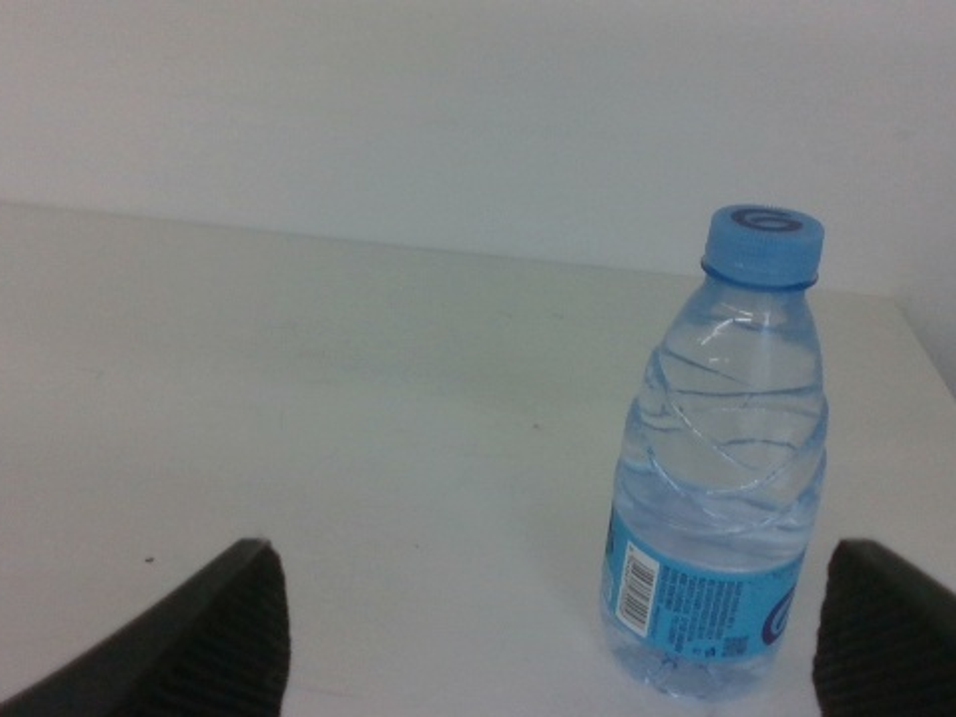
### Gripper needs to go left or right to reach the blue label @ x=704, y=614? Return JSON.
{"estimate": "right"}

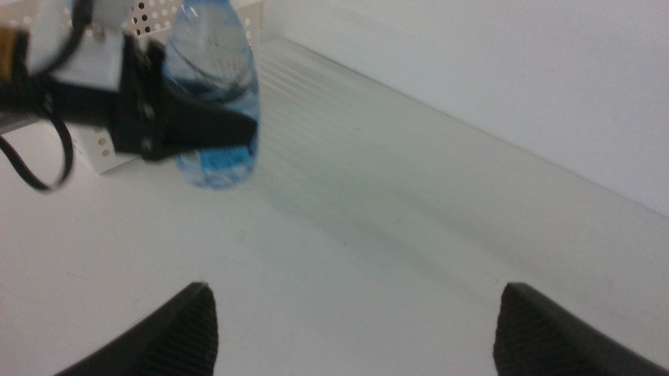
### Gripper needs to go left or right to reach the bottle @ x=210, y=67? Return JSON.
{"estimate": "left"}

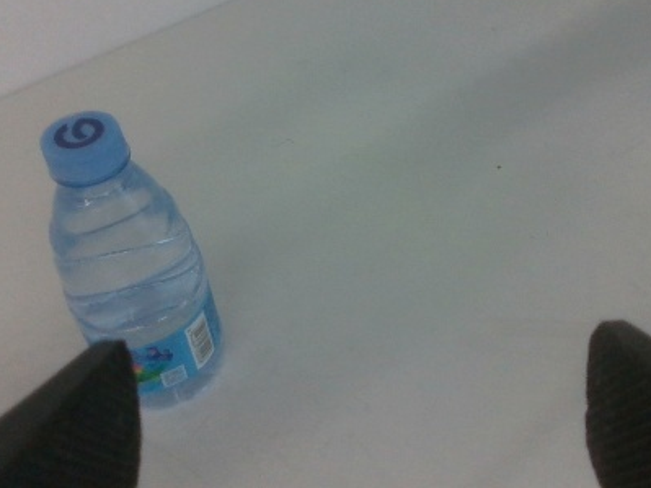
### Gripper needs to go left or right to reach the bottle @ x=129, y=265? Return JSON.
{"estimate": "left"}

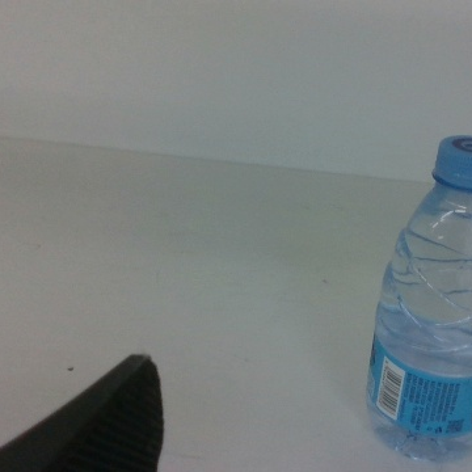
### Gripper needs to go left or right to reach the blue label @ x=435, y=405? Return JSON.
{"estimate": "right"}

